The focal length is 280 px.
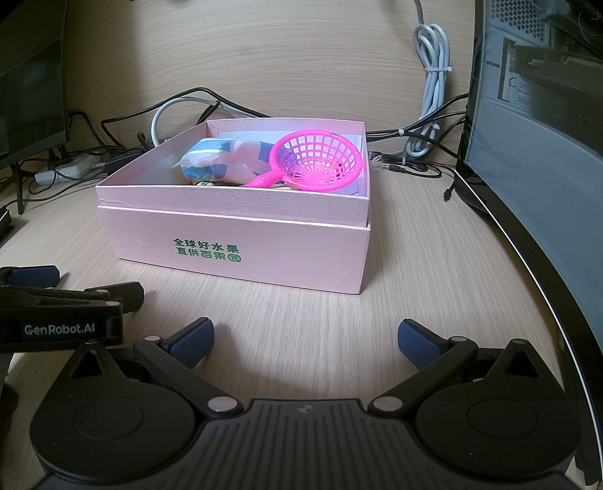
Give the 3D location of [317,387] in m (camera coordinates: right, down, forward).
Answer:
(0.006, 0.055, 0.121)

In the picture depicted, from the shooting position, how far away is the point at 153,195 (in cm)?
14.4

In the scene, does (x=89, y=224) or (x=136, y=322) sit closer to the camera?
(x=136, y=322)

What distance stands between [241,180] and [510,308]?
0.212 m

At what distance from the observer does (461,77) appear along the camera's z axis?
239mm

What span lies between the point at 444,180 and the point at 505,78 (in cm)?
15.6

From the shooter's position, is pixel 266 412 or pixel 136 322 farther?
pixel 136 322

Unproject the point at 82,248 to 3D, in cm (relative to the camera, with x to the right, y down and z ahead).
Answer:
(-20.0, -1.5, 19.8)

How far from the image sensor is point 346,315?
15.4 centimetres

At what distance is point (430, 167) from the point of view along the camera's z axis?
0.326 metres

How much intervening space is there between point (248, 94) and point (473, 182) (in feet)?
0.911

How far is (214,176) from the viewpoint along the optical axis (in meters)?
0.190

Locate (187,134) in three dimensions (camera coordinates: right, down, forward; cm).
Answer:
(-11.5, -13.0, 24.1)

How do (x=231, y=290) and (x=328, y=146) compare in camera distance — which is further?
(x=328, y=146)

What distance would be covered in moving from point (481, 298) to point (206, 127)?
0.305 m

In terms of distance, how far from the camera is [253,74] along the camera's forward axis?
0.284 meters

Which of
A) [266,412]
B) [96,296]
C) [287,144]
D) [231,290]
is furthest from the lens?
[287,144]

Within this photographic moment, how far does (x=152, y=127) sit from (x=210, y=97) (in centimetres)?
8.5

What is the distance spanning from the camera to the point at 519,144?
0.159 m

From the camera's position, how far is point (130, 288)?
0.141m

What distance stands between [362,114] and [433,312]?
25.9 centimetres

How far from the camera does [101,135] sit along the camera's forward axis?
0.337 m

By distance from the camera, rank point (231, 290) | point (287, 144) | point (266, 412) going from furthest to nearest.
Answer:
point (287, 144) > point (231, 290) > point (266, 412)
